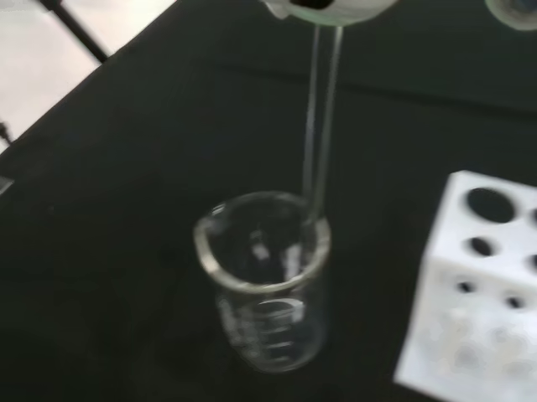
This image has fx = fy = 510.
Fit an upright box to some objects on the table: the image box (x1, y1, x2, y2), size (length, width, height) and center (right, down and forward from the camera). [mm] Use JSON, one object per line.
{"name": "clear glass beaker", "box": [194, 192, 331, 373], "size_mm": [67, 66, 97], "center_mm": [0, 54, 309]}

